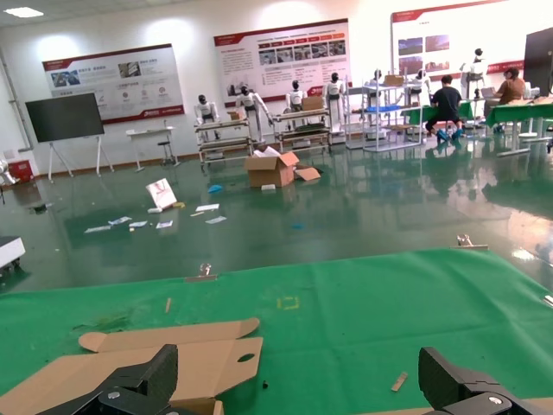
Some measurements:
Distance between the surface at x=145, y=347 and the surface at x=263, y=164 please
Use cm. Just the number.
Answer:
397.3
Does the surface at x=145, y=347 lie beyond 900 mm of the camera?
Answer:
no
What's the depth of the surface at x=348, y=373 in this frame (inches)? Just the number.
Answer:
17.8
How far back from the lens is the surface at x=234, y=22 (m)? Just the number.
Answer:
5.841
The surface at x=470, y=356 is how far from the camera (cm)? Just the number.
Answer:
45.1
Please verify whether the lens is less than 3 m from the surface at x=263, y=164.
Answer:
no
